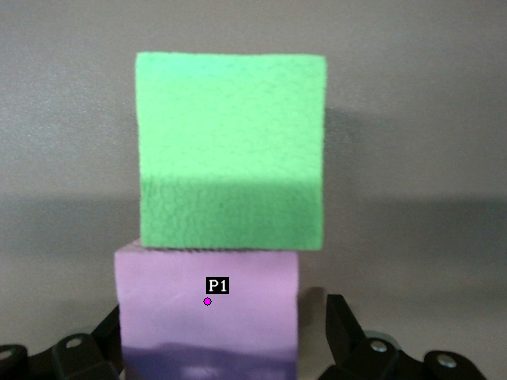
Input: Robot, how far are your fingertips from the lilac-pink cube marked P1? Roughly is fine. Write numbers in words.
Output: Seven centimetres.
